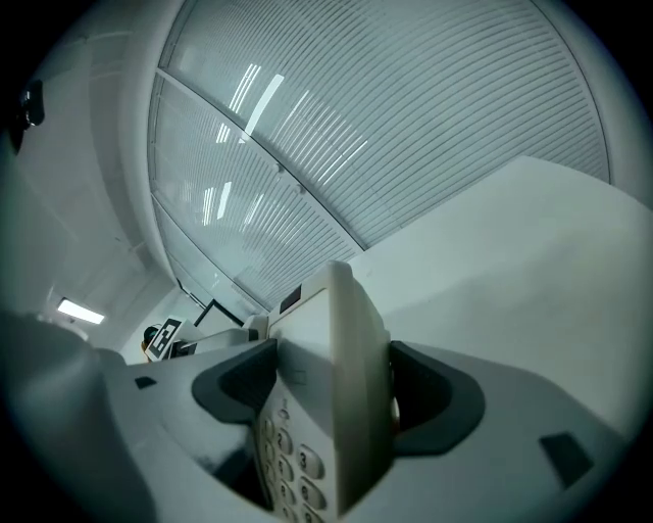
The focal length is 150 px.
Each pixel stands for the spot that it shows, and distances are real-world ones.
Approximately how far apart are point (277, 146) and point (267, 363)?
0.621 metres

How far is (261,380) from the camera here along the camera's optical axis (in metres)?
0.077

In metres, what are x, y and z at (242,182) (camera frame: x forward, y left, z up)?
(0.581, 0.376, 0.348)

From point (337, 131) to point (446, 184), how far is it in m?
0.363

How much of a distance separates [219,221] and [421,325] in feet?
3.419

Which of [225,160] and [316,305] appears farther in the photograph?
[225,160]

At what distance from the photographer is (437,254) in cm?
28.9

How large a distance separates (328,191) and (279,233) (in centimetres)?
31.2

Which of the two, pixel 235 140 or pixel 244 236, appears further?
pixel 244 236

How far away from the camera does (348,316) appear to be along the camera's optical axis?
75mm

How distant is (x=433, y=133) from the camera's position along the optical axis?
29.6 centimetres

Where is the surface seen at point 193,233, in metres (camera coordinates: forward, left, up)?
(1.015, 1.103, 0.232)

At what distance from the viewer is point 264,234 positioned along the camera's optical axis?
2.398 ft

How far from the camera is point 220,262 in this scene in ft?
3.615

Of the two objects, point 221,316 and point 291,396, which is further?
point 221,316

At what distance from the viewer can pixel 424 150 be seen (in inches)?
13.16

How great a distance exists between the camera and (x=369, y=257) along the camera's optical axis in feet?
1.671

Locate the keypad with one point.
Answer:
(285, 466)
